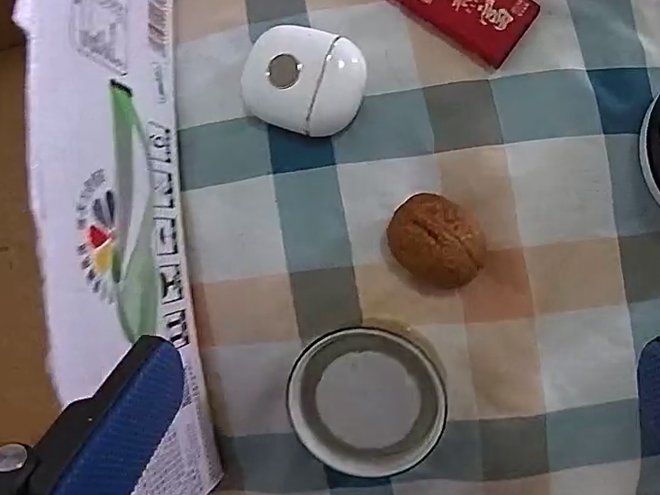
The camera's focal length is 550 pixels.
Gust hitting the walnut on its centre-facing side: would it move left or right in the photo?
right
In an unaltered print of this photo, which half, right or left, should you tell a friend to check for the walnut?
right
